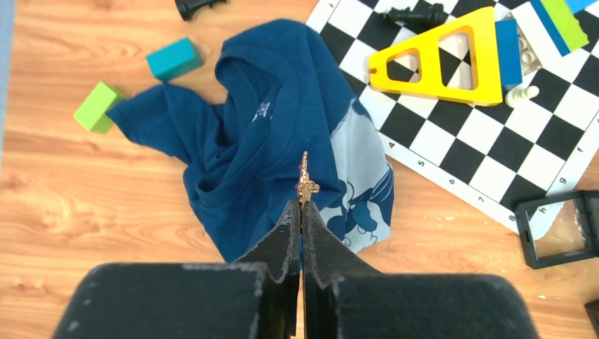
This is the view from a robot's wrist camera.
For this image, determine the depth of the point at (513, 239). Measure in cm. 32.1 cm
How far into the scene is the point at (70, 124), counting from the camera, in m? 0.353 m
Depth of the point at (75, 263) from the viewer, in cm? 34.9 cm
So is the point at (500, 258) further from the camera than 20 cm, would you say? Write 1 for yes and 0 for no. 1
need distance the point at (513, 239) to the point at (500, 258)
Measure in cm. 2.4 cm
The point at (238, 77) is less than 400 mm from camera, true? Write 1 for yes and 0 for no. 1
